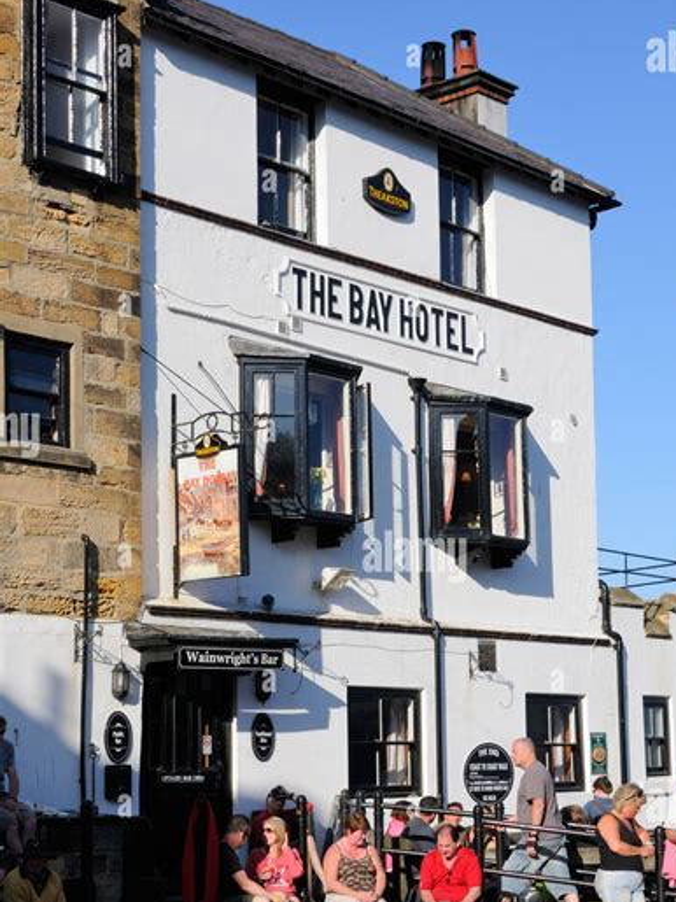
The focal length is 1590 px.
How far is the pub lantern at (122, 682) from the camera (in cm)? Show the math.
Edges: (120, 661), (120, 702)
Actual size ~ 38.9 cm
Size in the image = 702 - 661 = 41 px
Depth = focal length * actual size / size in the image = 1590 * 38.9 / 41 = 1508.6 cm
